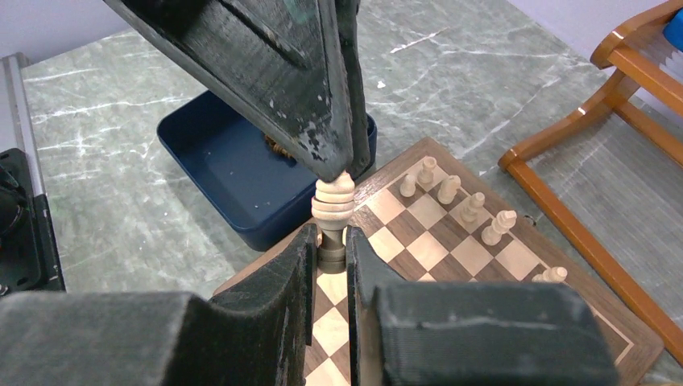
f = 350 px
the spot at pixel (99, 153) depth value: 44.3 cm
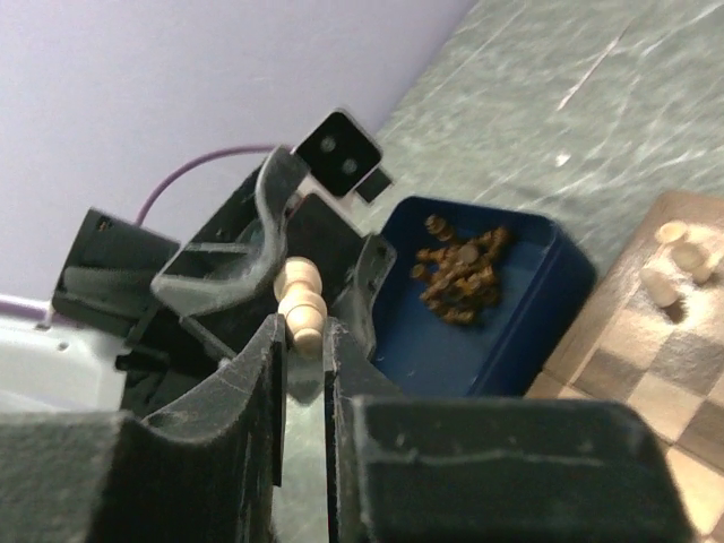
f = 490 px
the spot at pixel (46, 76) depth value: 53.7 cm
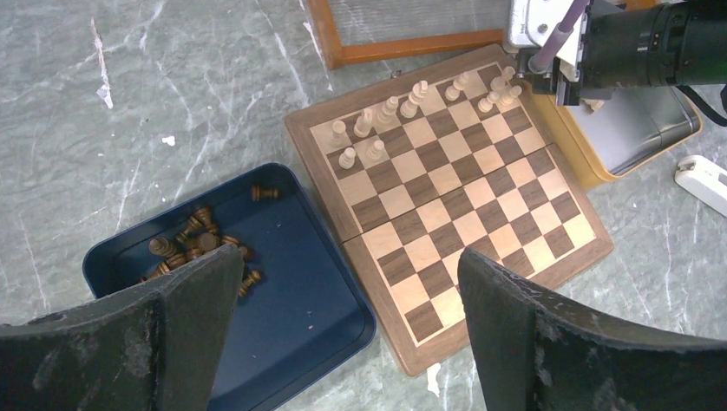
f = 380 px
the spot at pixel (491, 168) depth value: 42.2 cm
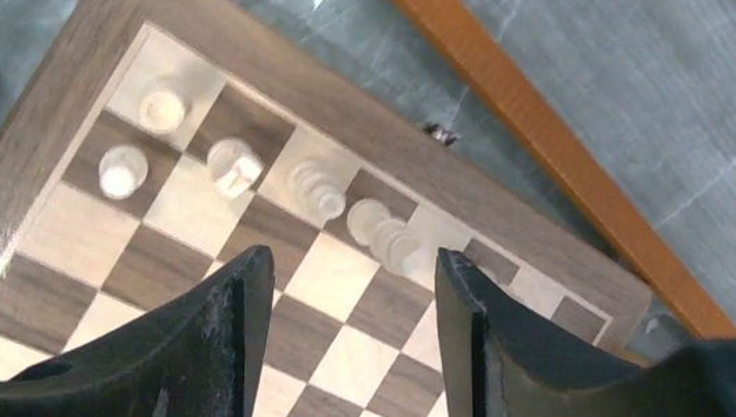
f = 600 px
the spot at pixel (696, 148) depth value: 32.1 cm
